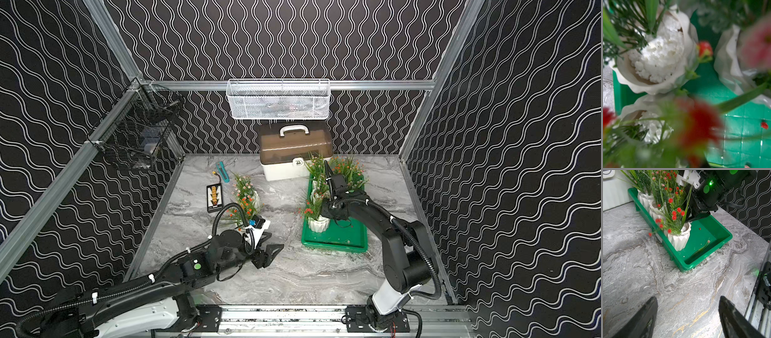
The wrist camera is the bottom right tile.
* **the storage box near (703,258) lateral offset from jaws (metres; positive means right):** 0.041
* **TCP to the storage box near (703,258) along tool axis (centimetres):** 16.5
